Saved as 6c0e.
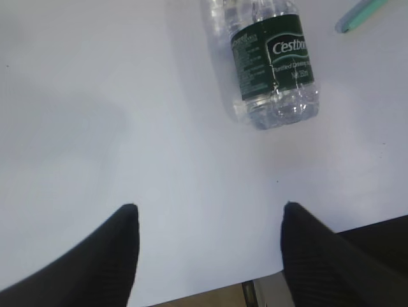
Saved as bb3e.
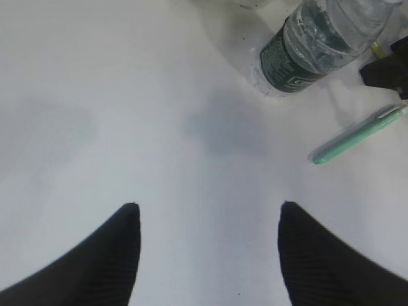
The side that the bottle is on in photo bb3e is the right.
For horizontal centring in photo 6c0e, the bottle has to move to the left.
